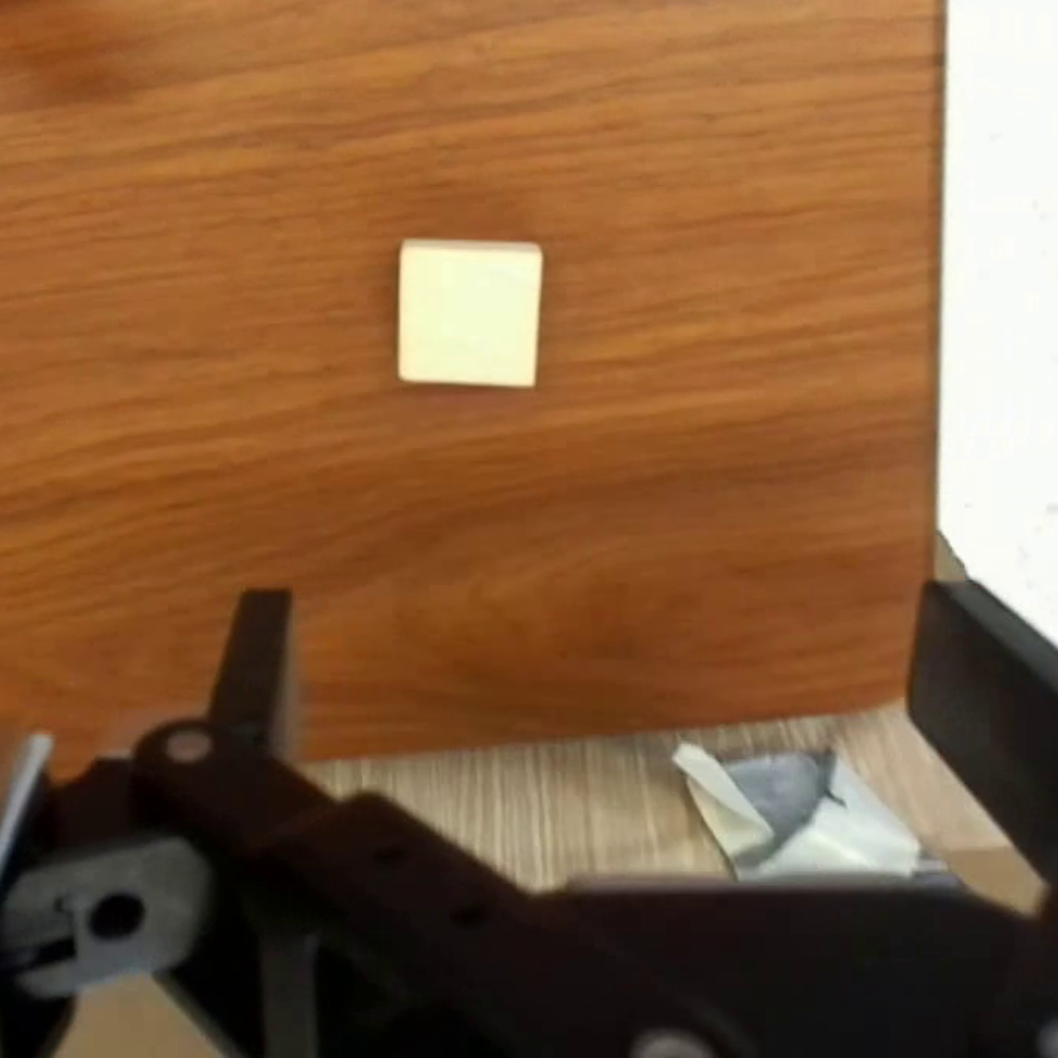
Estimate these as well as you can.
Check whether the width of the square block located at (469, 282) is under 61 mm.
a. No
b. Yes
b
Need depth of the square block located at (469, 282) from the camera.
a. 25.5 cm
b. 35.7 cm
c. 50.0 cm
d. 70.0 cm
a
